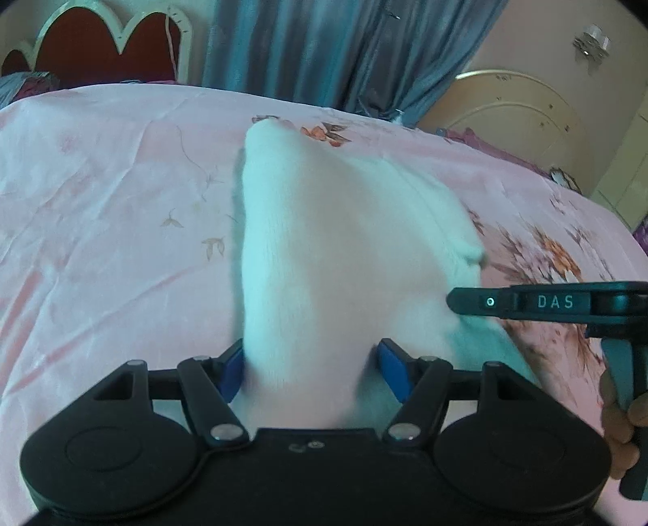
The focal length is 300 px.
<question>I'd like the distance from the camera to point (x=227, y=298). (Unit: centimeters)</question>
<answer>17.4 centimeters</answer>
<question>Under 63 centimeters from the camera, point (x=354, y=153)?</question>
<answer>yes</answer>
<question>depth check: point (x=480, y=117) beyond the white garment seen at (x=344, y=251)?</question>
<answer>yes</answer>
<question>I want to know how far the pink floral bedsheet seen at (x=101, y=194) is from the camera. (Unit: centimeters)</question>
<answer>20.3 centimeters</answer>
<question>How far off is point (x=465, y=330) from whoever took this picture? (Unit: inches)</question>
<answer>6.9 inches</answer>
